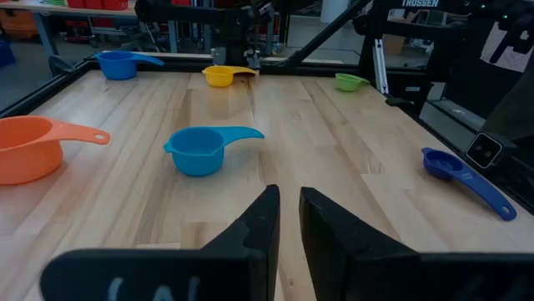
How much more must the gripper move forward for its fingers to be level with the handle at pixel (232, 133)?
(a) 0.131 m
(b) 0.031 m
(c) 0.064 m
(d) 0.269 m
d
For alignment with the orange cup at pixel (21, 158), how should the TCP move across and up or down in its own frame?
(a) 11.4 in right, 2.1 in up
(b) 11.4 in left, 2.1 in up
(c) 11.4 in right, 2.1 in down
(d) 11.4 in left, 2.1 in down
d
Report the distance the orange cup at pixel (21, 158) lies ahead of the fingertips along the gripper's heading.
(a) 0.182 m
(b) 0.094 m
a
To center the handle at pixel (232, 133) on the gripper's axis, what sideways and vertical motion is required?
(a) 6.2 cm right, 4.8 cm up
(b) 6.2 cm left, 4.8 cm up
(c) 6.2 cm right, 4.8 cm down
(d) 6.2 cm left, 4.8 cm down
d
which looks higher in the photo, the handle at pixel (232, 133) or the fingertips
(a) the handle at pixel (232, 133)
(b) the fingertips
a
